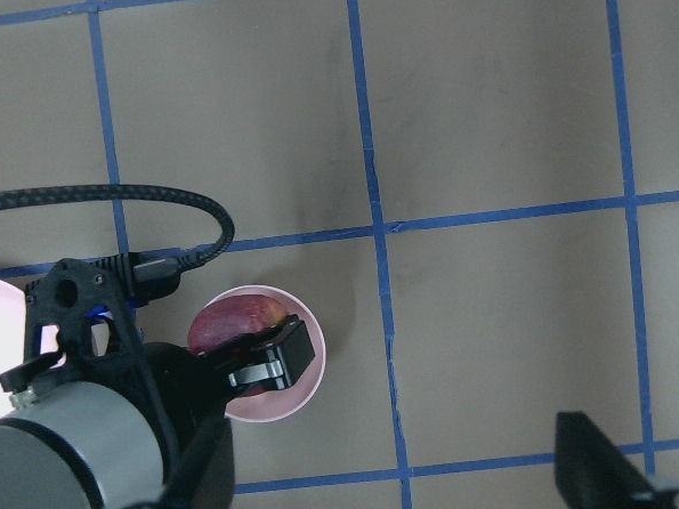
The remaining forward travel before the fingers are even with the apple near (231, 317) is 24.5 centimetres.
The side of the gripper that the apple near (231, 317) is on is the left.
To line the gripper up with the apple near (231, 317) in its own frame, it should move 10.7 centimetres left and 3.0 centimetres down.
